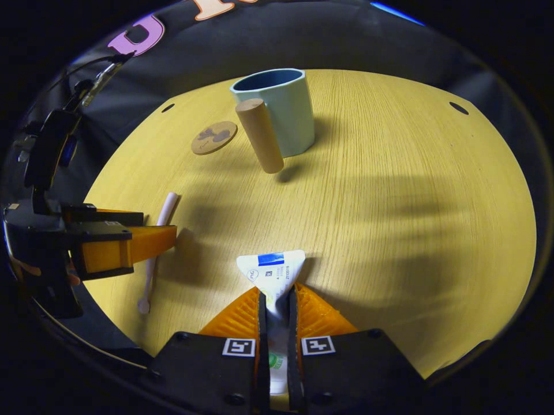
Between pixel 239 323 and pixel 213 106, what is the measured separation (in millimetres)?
429

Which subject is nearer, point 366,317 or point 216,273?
point 366,317

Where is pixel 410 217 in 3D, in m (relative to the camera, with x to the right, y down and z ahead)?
(0.120, 0.009, 0.134)

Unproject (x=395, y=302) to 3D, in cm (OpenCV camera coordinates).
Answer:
(9.4, 8.5, 10.5)

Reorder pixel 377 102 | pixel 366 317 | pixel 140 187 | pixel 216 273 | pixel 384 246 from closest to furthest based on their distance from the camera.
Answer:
pixel 366 317 < pixel 384 246 < pixel 216 273 < pixel 377 102 < pixel 140 187

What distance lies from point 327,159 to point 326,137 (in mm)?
41

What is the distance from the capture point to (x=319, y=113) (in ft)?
0.750

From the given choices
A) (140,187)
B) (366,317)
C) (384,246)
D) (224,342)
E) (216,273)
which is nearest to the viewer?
(224,342)

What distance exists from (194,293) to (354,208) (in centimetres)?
17.8

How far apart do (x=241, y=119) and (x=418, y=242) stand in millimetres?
180

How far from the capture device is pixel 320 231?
15.2 cm

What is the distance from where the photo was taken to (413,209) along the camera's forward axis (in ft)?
0.447

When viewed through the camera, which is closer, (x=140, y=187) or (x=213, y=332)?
(x=213, y=332)

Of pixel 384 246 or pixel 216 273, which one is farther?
pixel 216 273

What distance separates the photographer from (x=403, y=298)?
0.342 feet

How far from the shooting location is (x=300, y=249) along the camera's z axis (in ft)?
0.489

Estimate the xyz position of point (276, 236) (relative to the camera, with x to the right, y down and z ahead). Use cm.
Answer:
(0.0, 2.9, 16.0)

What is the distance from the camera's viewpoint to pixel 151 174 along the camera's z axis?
267mm

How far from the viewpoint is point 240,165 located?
0.700 ft

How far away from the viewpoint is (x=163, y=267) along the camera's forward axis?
0.175 m

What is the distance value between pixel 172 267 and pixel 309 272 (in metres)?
0.147

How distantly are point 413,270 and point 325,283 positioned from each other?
0.077 meters

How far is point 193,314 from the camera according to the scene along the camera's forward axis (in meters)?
0.141
